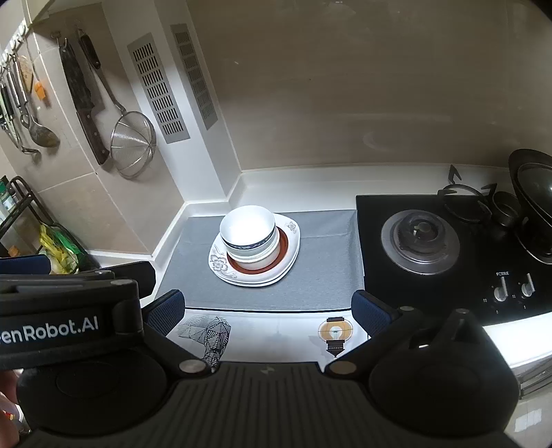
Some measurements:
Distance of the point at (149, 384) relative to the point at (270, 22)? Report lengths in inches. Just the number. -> 27.6
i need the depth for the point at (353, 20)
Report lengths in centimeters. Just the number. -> 43.4
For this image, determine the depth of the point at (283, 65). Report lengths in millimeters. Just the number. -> 560
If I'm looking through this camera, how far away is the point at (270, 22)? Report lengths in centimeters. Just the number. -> 47.8
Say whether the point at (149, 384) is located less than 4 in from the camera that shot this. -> yes
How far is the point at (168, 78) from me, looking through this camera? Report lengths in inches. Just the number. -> 19.4
